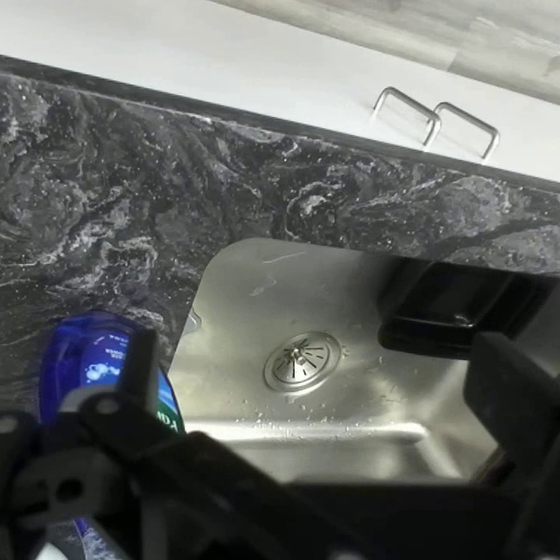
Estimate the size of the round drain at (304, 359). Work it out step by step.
Real size: about 11.3 cm
Edges: (269, 385), (334, 339)
Size in the image = sqrt((334 - 269)^2 + (385 - 339)^2) = 80 px
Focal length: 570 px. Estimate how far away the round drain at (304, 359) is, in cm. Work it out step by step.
Distance from the camera = focal length * real size / size in the image = 570 * 11.3 / 80 = 80.5 cm
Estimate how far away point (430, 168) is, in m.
0.468
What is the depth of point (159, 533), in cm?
9.9
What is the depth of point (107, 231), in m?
0.426
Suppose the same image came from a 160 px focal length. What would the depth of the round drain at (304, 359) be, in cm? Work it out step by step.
Distance from the camera = focal length * real size / size in the image = 160 * 11.3 / 80 = 22.6 cm
